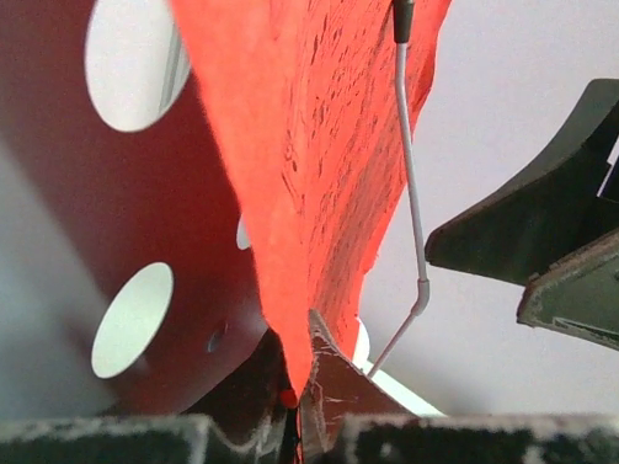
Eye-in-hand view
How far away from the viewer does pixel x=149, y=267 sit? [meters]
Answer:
approx. 0.078 m
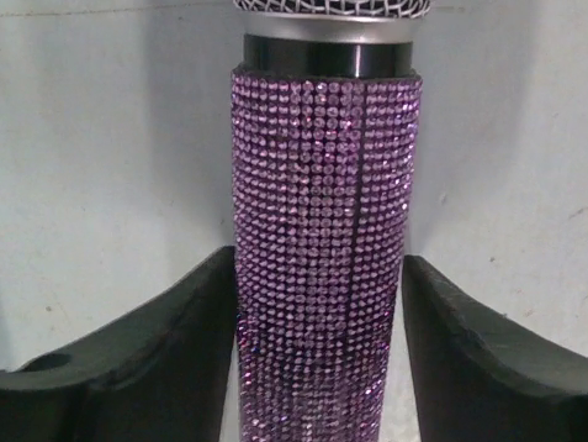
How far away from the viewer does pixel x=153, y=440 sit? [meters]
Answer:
approx. 0.083 m
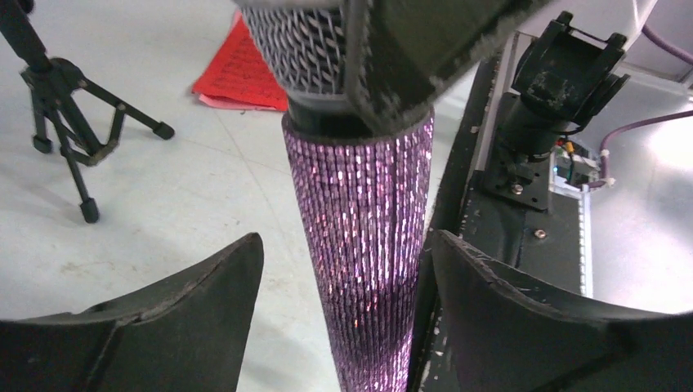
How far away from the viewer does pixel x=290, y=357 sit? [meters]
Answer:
approx. 0.267 m
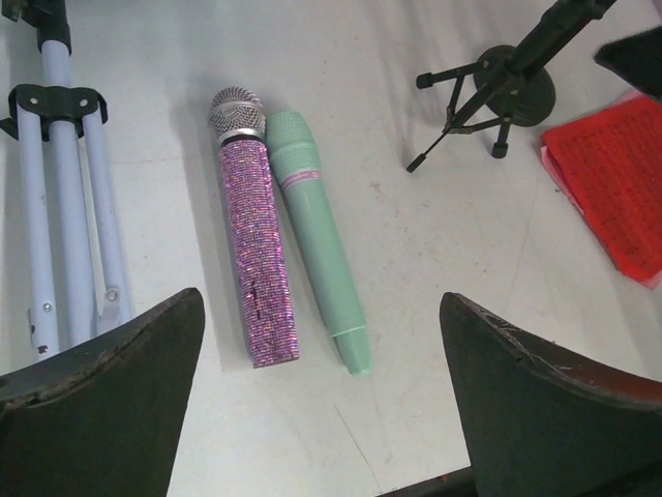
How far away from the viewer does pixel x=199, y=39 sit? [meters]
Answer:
approx. 0.437 m
